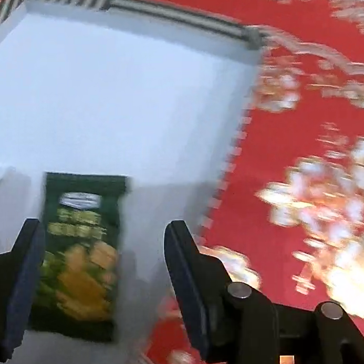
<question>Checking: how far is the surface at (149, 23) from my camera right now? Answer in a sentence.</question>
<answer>The surface at (149, 23) sits about 9.0 inches away.</answer>
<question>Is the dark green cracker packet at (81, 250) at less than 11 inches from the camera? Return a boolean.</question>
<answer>true</answer>
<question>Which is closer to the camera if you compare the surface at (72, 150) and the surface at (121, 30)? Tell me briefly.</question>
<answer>The surface at (72, 150), by the look of it.</answer>
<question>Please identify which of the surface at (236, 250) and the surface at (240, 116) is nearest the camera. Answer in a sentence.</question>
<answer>Pretty sure it's the surface at (236, 250).</answer>
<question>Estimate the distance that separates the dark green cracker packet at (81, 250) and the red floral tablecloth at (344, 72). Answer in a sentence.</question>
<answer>I'd say 9.7 inches.</answer>
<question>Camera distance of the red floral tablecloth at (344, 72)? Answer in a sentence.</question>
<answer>It's about 9.6 inches away.</answer>
